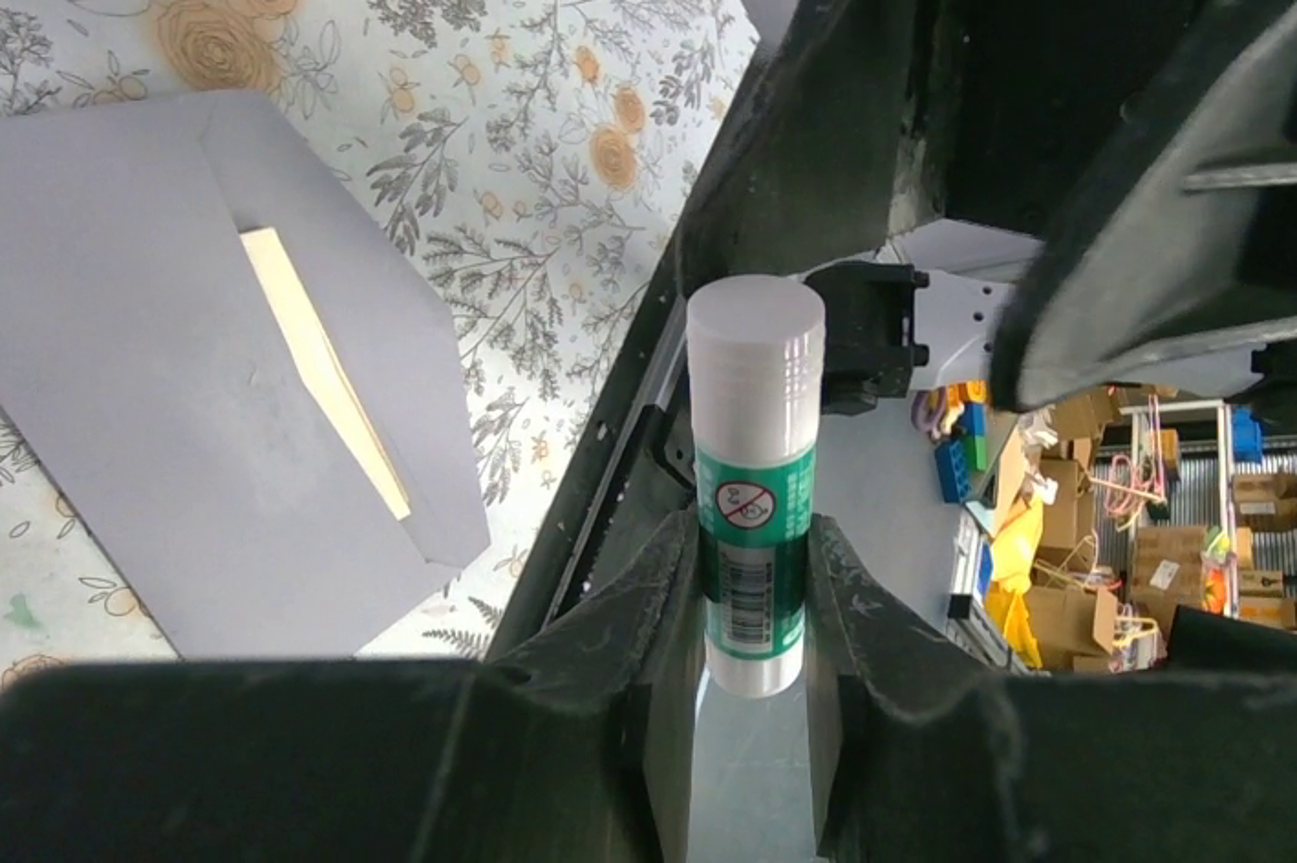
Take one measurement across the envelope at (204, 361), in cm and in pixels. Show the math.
Physical size ~ 15.5 cm
Edge pixels: (50, 475), (381, 233)
Apparent size = sqrt((381 - 50)**2 + (475 - 233)**2) = 410 px
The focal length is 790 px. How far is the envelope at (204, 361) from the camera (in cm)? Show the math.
Depth = focal length * physical size / apparent size = 790 * 15.5 / 410 = 29.9 cm
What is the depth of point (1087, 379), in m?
0.100
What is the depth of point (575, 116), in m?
0.463
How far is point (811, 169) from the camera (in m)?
0.127
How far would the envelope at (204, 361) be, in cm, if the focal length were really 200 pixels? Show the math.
Depth = focal length * physical size / apparent size = 200 * 15.5 / 410 = 7.6 cm
